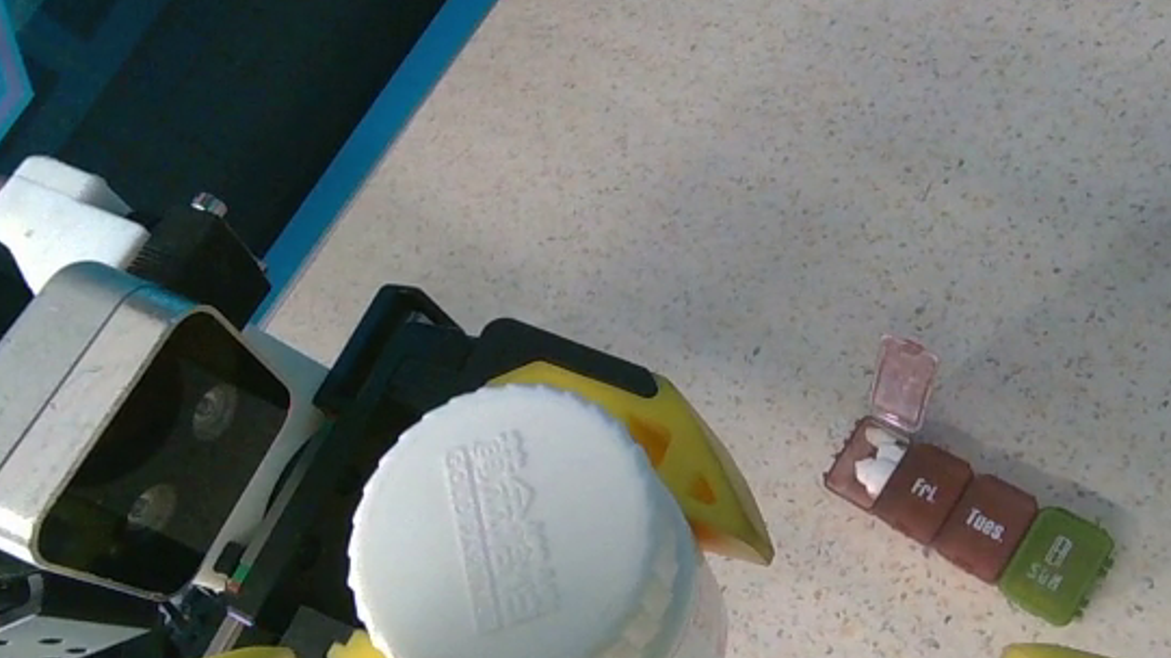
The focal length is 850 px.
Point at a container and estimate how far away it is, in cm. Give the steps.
Location: (972, 514)
Edge pixels: (961, 566), (1011, 484)
Size in the image = sqrt((1011 - 961)**2 + (566 - 484)**2) = 96 px
Real size ~ 3.9 cm
Depth = focal length * real size / size in the image = 850 * 3.9 / 96 = 34.5 cm
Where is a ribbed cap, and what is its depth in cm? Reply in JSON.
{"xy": [527, 550], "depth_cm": 10.3}
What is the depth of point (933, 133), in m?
0.45
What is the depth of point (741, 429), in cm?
43.8
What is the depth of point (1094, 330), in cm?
37.1
